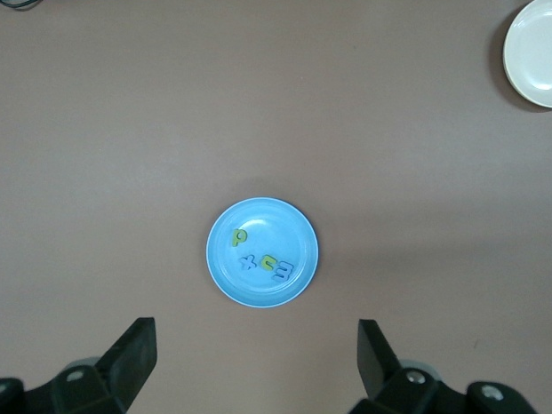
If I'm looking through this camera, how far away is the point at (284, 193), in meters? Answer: 0.634 meters.
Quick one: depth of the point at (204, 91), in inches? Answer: 24.6 inches.
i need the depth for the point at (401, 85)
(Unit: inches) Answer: 24.7 inches.
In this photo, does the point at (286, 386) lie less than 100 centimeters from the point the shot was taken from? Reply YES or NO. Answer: YES.
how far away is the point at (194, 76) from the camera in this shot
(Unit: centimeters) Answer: 62.4 centimeters.
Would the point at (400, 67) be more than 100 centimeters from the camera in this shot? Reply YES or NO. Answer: NO.
